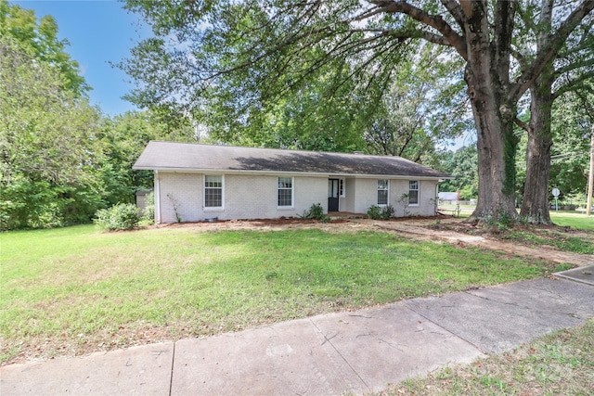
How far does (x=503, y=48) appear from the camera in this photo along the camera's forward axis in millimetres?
9484

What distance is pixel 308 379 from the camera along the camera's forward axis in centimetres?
226

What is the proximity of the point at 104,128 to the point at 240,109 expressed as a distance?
11.4 meters

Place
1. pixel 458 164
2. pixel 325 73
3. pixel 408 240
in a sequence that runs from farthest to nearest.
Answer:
1. pixel 458 164
2. pixel 325 73
3. pixel 408 240

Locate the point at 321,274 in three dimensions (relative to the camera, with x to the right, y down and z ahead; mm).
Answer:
(445, 1377, 4875)

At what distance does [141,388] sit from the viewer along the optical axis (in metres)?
2.15

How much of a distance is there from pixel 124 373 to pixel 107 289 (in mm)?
2310

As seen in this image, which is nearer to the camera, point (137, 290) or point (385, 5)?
point (137, 290)

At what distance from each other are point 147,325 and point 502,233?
10343mm

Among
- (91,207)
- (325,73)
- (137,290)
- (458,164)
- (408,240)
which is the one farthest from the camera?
(458,164)

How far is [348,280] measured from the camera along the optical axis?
455 centimetres

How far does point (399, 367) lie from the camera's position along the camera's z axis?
2.41m

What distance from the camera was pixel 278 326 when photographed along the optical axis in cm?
309

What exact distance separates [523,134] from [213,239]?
130ft

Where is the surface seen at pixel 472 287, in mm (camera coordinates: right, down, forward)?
(2878, 1473, 4410)

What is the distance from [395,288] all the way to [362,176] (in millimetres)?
11110

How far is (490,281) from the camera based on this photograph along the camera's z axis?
15.5ft

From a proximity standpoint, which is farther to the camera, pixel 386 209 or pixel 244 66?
pixel 386 209

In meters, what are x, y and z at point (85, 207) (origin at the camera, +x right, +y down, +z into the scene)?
(-11.29, 0.50, 14.41)

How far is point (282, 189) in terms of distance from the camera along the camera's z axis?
1378 cm

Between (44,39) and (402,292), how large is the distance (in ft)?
91.9

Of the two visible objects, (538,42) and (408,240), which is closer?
(408,240)

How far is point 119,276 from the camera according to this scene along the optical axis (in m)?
4.75
